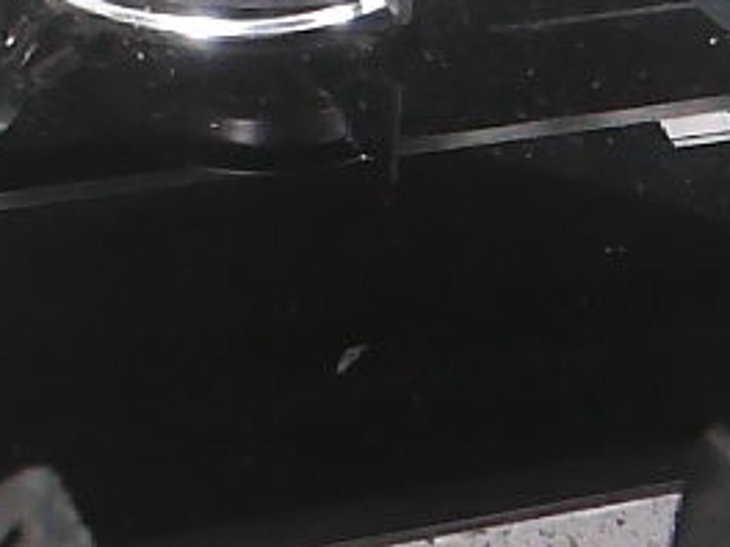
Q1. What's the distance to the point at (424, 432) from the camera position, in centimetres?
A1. 31.6

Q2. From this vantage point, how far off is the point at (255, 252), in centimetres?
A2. 34.2

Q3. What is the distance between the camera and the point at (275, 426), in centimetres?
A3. 31.5

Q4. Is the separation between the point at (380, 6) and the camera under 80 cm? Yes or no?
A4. Yes

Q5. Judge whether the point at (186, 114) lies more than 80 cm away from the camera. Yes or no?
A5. No

